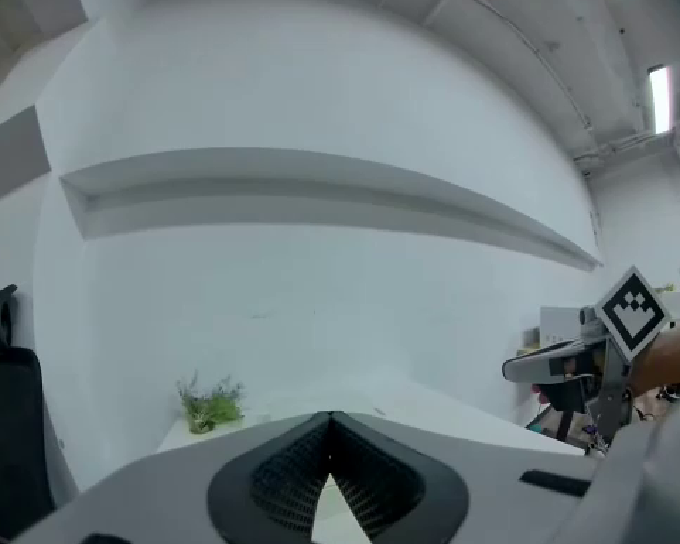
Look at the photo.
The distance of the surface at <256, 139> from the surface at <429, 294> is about 78.6 centimeters.
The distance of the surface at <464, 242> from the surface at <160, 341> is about 124.9 centimeters.
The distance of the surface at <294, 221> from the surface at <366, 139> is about 34.2 centimeters.
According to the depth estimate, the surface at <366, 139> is 62.3 centimeters from the camera.
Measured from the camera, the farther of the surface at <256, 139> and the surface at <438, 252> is the surface at <438, 252>.
